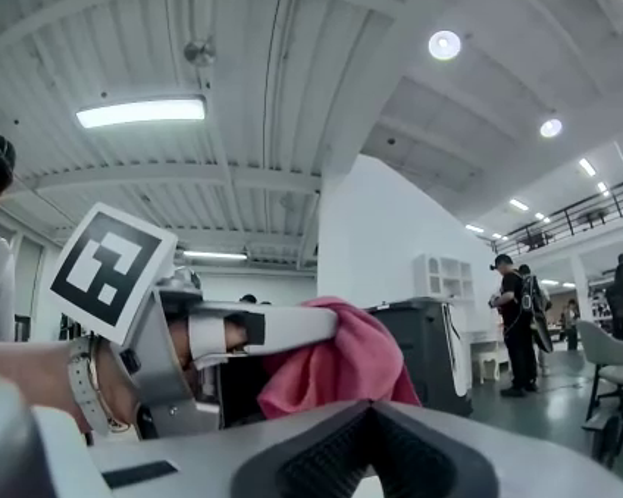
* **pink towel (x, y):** (337, 353)
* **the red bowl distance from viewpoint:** Not in frame
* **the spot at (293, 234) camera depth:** 409cm
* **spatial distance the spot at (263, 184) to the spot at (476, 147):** 622cm
